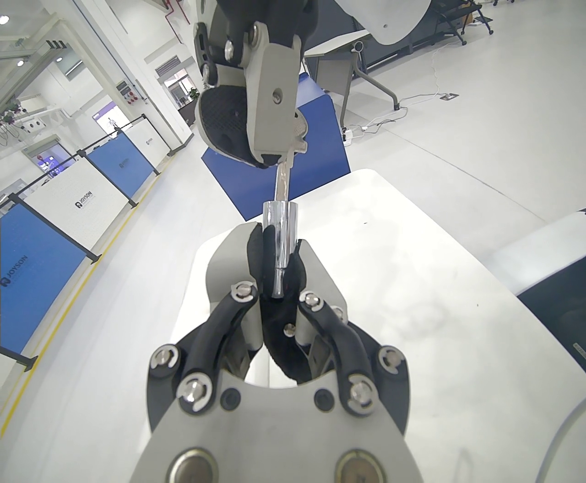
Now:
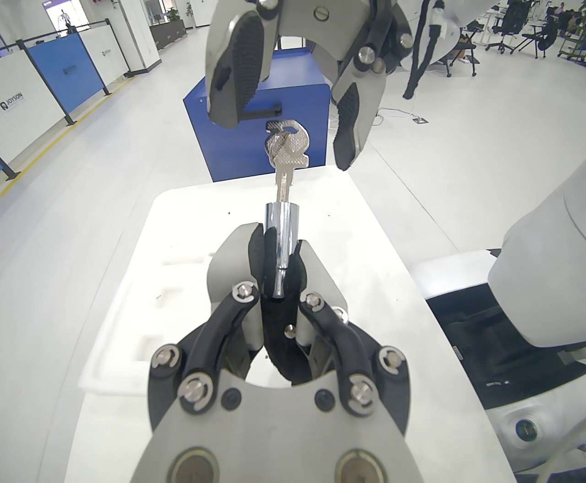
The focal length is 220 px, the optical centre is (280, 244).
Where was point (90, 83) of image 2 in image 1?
[143, 169]
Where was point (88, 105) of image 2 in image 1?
[144, 188]
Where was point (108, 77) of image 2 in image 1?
[155, 160]
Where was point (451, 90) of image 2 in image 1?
[472, 56]
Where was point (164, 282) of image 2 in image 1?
hidden
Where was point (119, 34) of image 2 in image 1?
[155, 123]
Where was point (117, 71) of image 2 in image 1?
[161, 153]
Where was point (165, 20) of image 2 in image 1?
[189, 100]
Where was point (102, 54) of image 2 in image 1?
[146, 143]
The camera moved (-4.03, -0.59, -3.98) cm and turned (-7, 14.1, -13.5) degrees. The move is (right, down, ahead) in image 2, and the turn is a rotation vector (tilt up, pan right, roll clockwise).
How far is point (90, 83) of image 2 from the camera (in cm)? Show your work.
Match in image 1: (143, 169)
Lens distortion: too large to triangulate
Estimated depth ~ 343.2 cm
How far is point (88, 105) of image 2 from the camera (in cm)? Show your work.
Match in image 1: (144, 188)
Lens distortion: too large to triangulate
Estimated depth ~ 349.7 cm
